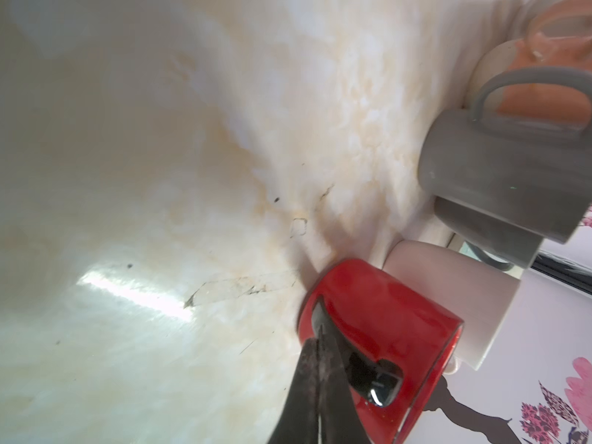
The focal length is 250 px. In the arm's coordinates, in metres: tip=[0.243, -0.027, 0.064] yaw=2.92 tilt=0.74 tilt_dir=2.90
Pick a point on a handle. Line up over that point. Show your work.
Handle: at (582, 80)
Spot straight below the gripper: (241, 276)
Gap right in the picture ≈ 0.180 m
Gap up in the picture ≈ 0.087 m
Picture right, in the arm's axes = (cos(yaw), sin(yaw)) = (cos(2.92), sin(2.92)) = (-0.976, 0.220)
Picture up, in the arm's axes = (-sin(yaw), cos(yaw)) = (-0.220, -0.976)
Move = gap right × picture right + gap up × picture up = 0.180 × (-0.976, 0.220) + 0.087 × (-0.220, -0.976) = (-0.195, -0.045) m
Goal = tip + move = (0.243, -0.027) + (-0.195, -0.045) = (0.048, -0.072) m
Length of the move = √((-0.195)² + (-0.045)²) = 0.200 m
Lined up to begin with (within 0.02 m)? 0.200 ≥ 0.02, so no
